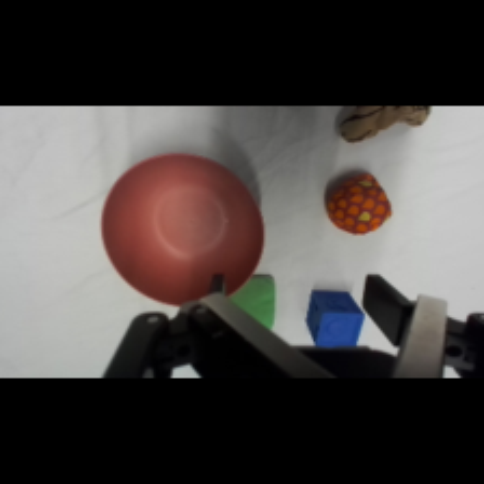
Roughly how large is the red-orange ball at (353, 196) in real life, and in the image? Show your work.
Real size ≈ 6.7 cm
Edge pixels: (346, 177), (367, 231)
Apparent size = √((367 - 346)² + (231 - 177)²) = 58 px
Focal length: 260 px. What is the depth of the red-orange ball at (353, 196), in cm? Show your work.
Distance = focal length · real size / apparent size = 260 · 6.7 / 58 = 30.0 cm
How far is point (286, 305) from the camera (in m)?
0.387
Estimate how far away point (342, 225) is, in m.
0.306
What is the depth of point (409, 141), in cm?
31.0
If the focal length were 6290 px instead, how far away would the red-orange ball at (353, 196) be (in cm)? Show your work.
Distance = focal length · real size / apparent size = 6290 · 6.7 / 58 = 726.6 cm
